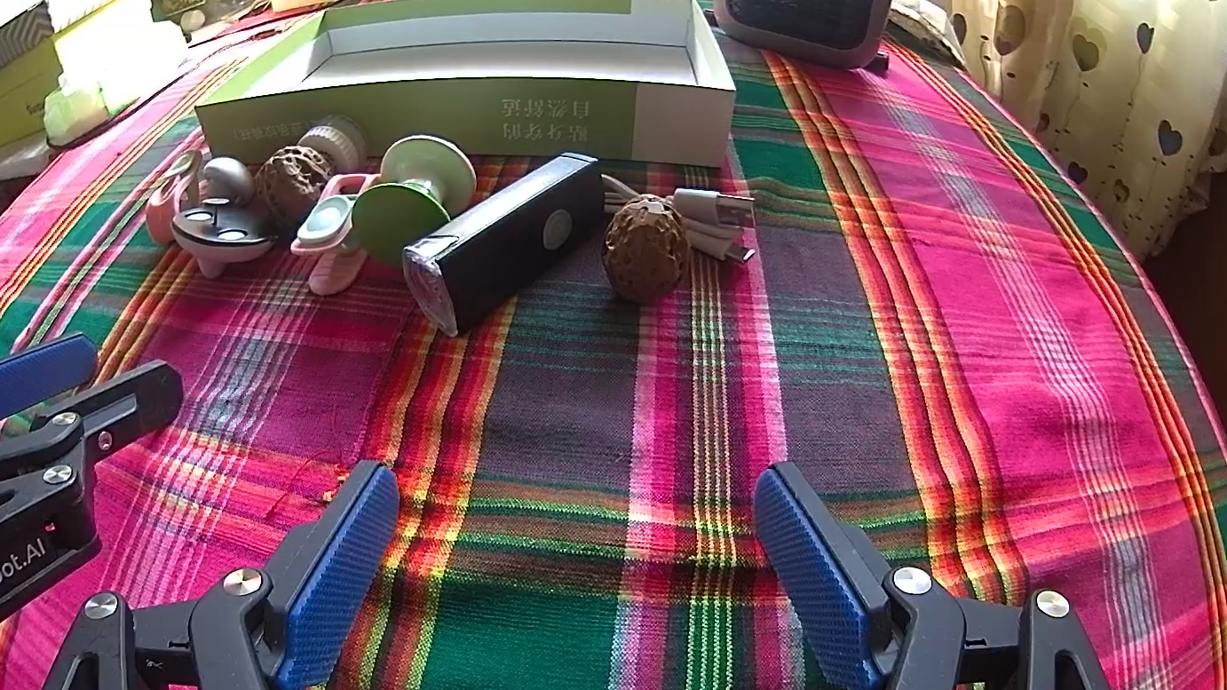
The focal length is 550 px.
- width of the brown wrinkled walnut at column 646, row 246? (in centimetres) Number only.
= 2.4
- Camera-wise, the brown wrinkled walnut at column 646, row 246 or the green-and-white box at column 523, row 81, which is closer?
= brown wrinkled walnut
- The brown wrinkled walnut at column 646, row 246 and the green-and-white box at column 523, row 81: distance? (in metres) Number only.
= 0.090
